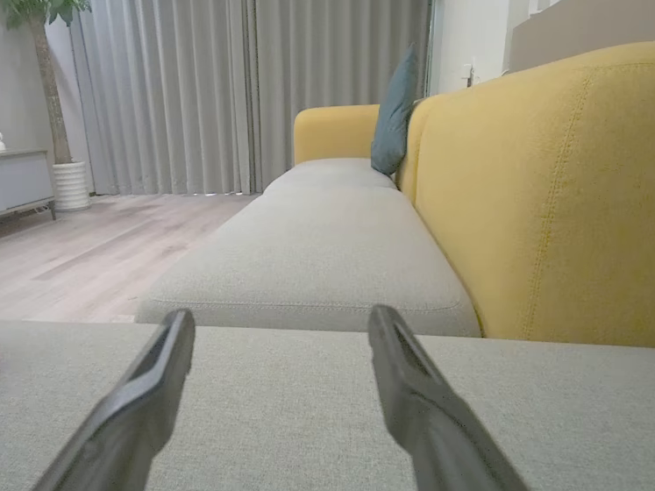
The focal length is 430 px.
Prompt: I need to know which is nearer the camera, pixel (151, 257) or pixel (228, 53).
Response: Pixel (151, 257)

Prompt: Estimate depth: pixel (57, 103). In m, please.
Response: 3.11m

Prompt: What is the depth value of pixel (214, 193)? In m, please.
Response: 3.90m

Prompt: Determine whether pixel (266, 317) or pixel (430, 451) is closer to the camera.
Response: Pixel (430, 451)

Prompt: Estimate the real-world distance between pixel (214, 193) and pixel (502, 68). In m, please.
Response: 2.73m

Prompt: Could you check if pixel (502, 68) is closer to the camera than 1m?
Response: No

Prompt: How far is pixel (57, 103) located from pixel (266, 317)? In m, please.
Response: 3.34m

